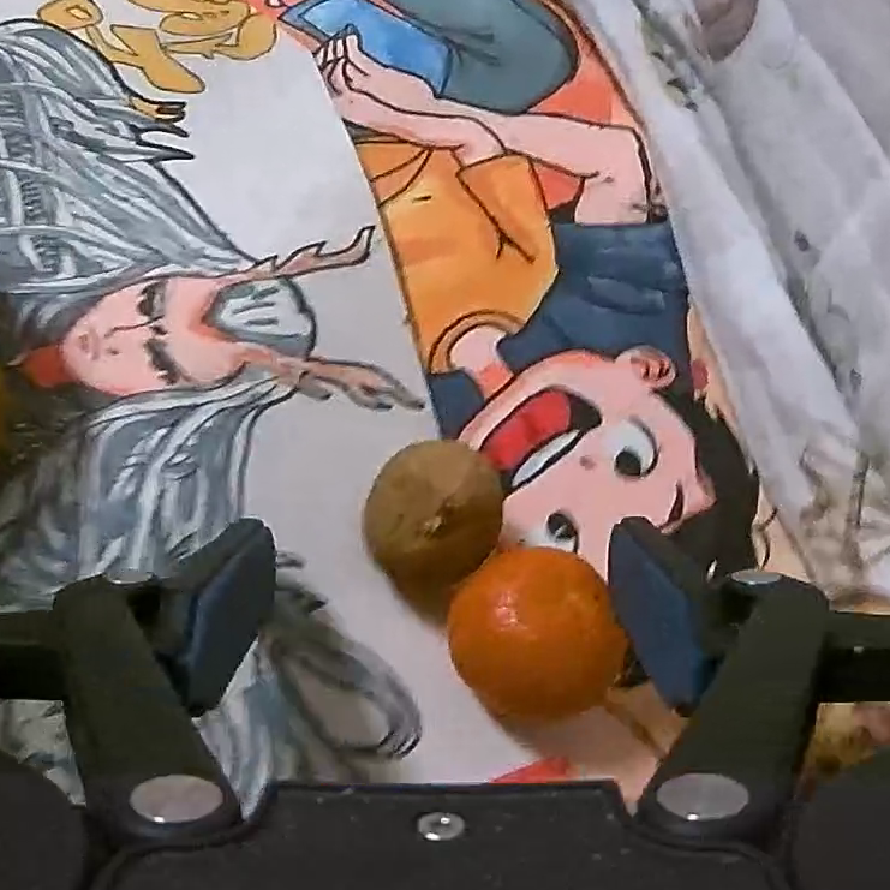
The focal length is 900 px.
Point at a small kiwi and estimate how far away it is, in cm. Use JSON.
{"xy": [432, 517], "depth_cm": 16.7}
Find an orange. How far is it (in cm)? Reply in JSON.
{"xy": [535, 631], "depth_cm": 15.8}
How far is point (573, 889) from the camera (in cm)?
4.6
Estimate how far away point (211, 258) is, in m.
0.201
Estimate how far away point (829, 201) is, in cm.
19.9
